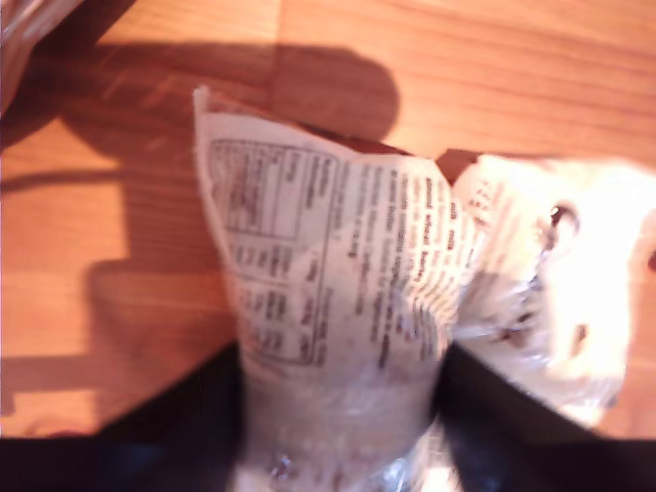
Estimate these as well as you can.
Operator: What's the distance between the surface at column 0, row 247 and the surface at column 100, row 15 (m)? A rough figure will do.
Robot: That's roughly 0.07 metres.
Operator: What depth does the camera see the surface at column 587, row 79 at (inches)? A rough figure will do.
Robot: Roughly 5 inches.
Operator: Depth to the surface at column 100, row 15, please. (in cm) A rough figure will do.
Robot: Approximately 12 centimetres.
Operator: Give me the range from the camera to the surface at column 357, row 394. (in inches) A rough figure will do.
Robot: About 4 inches.
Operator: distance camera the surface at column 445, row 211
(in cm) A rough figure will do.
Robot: It's 9 centimetres away.
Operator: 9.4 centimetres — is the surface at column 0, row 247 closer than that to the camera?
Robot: No
